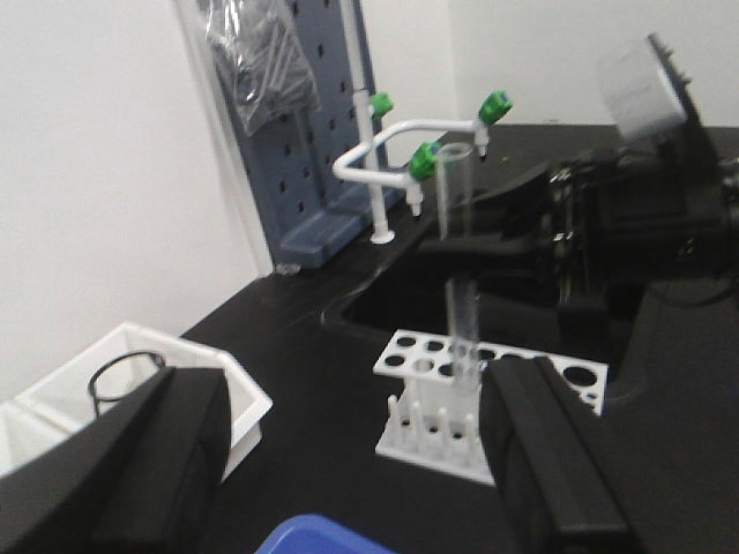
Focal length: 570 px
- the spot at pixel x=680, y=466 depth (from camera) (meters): 0.56
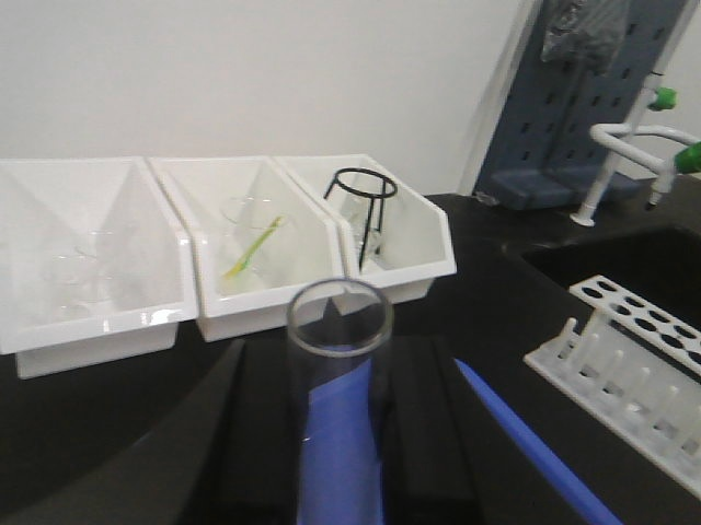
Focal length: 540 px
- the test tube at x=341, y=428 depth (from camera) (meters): 0.10
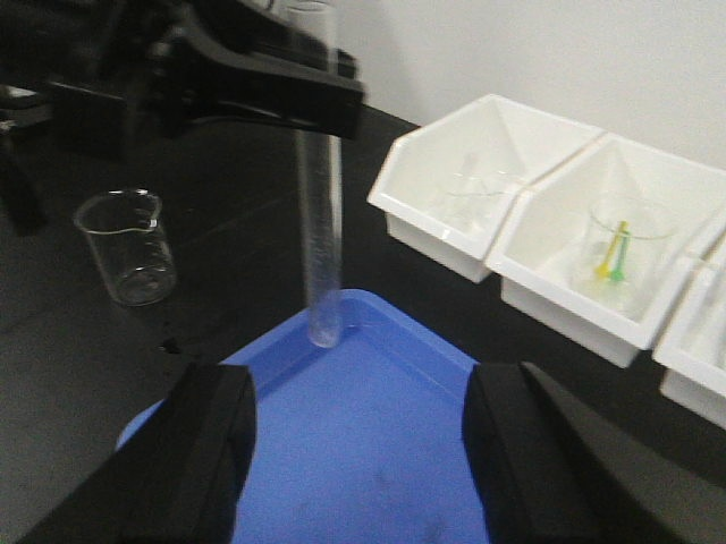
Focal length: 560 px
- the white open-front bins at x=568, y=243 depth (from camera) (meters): 0.65
